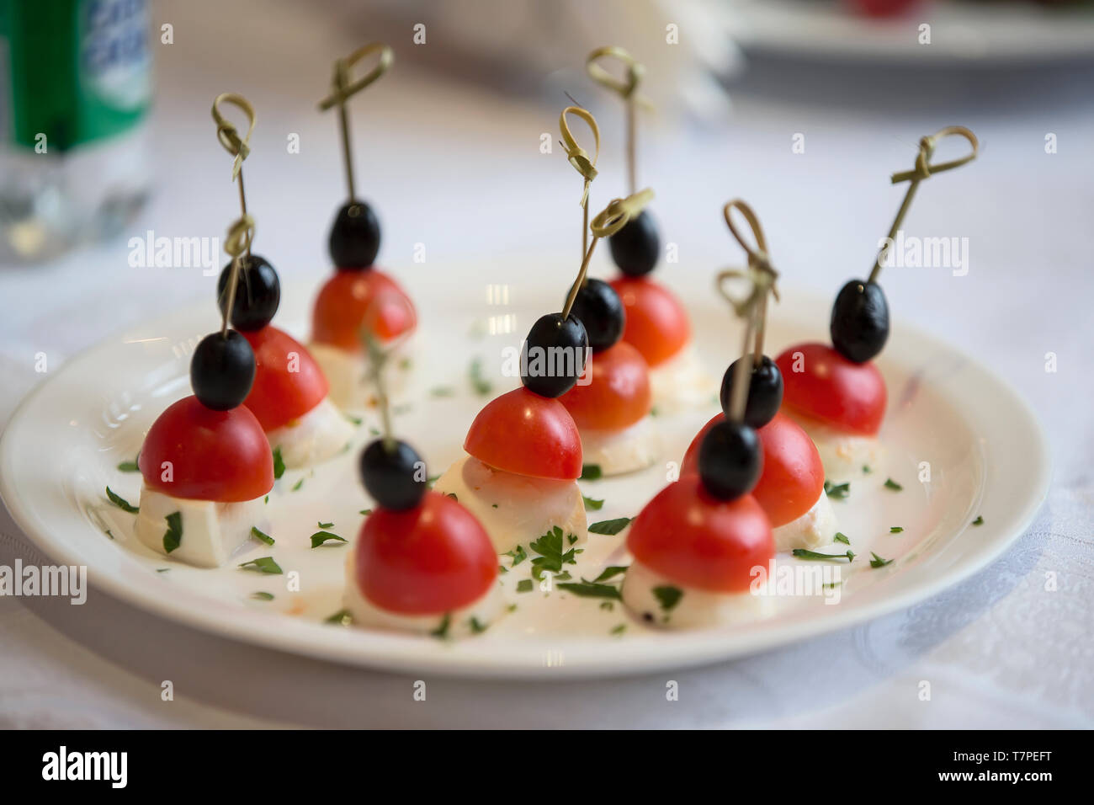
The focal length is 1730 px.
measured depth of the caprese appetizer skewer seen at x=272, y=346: 16.2 in
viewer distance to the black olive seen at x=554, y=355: 14.9 in
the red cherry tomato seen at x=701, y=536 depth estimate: 13.6 in
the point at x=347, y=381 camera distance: 17.6 in
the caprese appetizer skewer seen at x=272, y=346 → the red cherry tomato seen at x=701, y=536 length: 4.9 in
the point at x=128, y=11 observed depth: 20.7 in
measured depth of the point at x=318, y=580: 14.6 in
